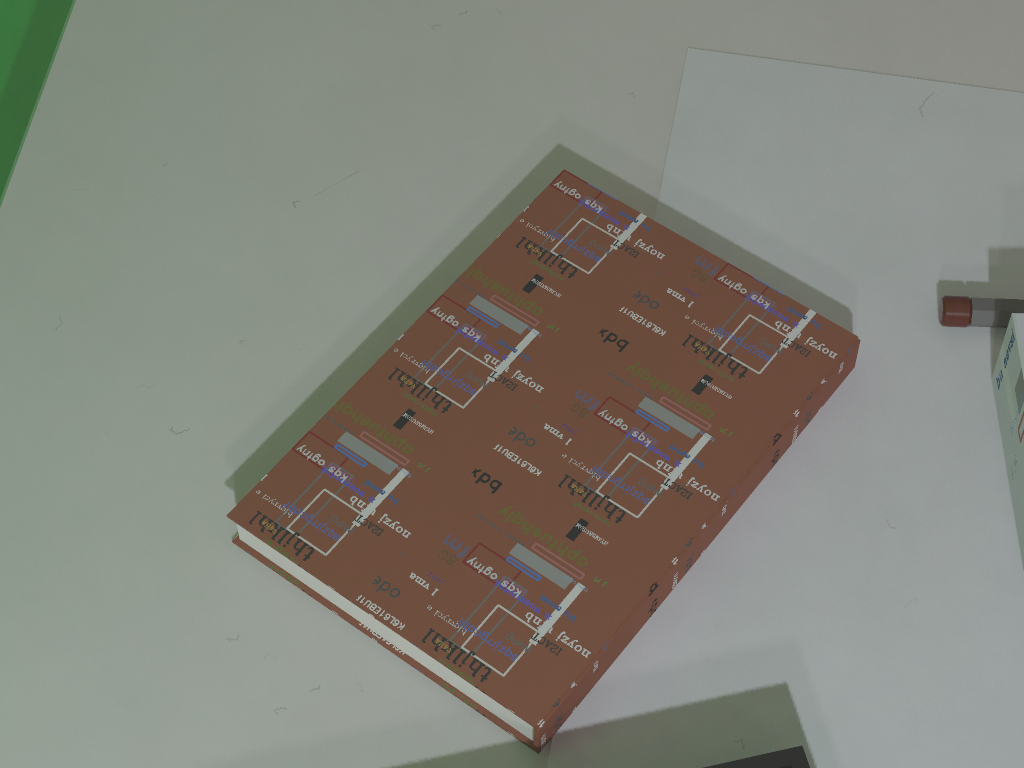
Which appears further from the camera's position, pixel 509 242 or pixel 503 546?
pixel 509 242

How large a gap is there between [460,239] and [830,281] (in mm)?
130

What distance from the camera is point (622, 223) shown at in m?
0.736

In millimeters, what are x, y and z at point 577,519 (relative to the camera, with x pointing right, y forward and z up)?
(20, 668, -42)

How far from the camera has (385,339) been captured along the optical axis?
0.729 meters

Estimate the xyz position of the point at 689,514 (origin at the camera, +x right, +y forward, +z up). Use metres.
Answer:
(0.055, 0.669, -0.041)

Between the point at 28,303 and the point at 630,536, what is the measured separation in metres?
0.229

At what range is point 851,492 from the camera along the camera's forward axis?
0.693 meters

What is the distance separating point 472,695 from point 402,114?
9.49 inches

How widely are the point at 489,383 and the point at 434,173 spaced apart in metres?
0.108

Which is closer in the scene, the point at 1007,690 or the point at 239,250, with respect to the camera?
the point at 1007,690

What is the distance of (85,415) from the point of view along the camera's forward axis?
71.2 cm

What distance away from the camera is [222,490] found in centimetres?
69.5

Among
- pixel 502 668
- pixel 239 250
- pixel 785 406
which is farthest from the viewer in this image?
pixel 239 250

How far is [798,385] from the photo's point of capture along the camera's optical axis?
0.697 metres

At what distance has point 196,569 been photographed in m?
0.678

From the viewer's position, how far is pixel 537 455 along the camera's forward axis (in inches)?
26.83

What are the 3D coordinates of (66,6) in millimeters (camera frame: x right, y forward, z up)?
(-207, 994, 175)

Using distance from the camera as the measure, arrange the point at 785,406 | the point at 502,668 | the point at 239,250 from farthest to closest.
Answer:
the point at 239,250 → the point at 785,406 → the point at 502,668

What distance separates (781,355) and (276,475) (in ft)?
0.556

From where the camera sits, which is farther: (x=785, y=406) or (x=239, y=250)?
(x=239, y=250)

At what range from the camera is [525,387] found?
697mm

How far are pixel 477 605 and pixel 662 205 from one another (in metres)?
0.183
